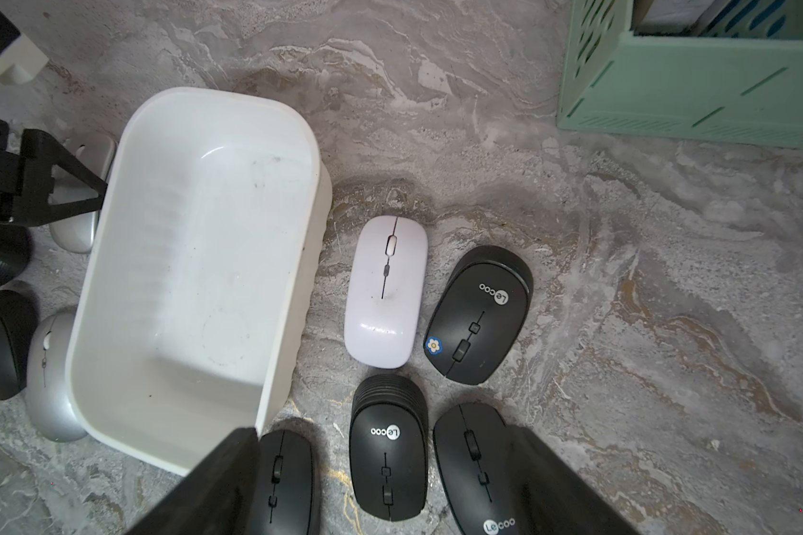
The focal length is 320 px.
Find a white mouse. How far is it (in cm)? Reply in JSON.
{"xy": [390, 254], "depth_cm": 24.5}
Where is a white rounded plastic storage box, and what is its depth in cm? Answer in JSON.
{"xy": [193, 308], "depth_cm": 29.2}
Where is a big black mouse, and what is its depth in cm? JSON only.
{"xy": [470, 429], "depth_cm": 23.1}
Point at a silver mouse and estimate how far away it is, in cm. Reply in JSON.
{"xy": [54, 419], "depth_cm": 28.7}
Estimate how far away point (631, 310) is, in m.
0.237
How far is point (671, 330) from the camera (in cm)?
23.2
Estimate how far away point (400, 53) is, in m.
0.282
